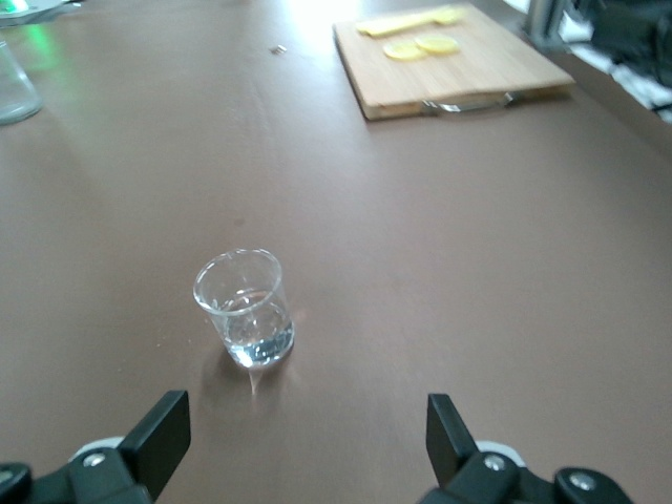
- What distance is point [329, 101] from the camera at?
- roughly 501 millimeters
- Is point [139, 19] nearer to the point the photo was taken from than point [137, 254]? (yes/no)
- no
- Estimate how far from the lens point [317, 233] is.
- roughly 331 millimeters
- Going by depth from the camera, is point [78, 398] the nearer one relative to point [233, 83]? (yes/no)
- yes
- camera to point [365, 327] distance pls
- roughly 263 millimeters
- In the actual world, point [365, 327] is how far from point [137, 254]?
- roughly 200 millimeters
